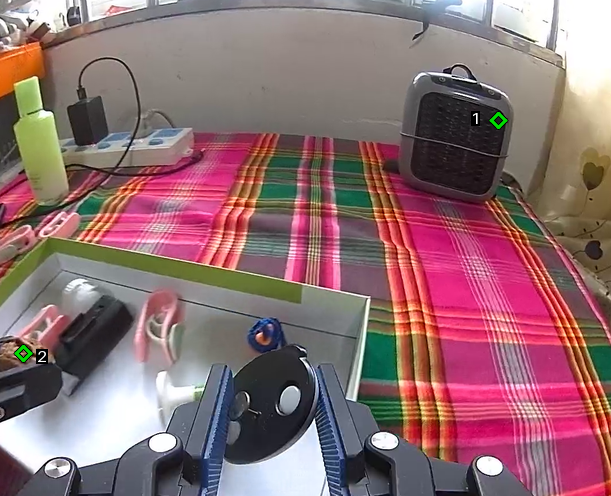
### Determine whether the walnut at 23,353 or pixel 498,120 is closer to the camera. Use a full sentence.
Looking at the walnut at 23,353 and pixel 498,120, the camera sits closer to the walnut at 23,353.

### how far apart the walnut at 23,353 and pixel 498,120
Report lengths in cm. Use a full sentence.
From the walnut at 23,353 to pixel 498,120 it is 41.2 centimeters.

